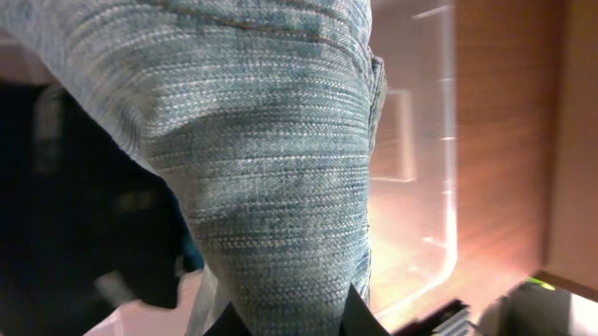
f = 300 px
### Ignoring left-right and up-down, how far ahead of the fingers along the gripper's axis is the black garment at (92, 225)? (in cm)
9.3 cm

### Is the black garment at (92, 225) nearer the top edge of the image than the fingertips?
yep

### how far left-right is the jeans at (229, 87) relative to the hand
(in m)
left by 0.016 m

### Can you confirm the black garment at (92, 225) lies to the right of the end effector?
nope

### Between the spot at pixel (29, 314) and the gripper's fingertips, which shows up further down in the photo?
the spot at pixel (29, 314)

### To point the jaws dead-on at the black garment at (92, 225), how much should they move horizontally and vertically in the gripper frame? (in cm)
left by 13.9 cm, down by 5.1 cm

